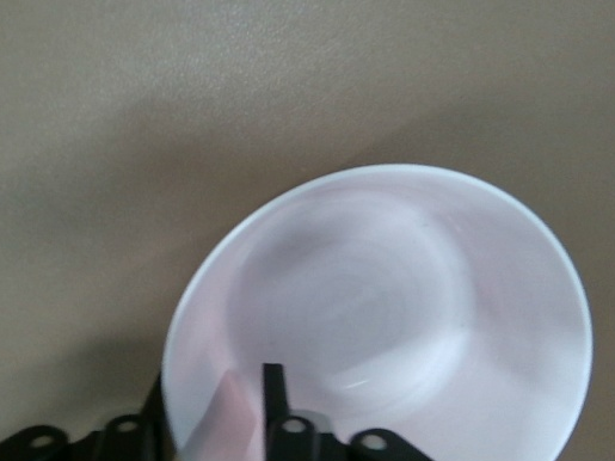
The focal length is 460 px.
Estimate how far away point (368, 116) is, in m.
0.153
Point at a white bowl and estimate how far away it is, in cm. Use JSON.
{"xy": [419, 305], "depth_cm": 15.9}
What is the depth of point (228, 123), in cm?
15.1
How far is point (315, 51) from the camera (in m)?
0.148
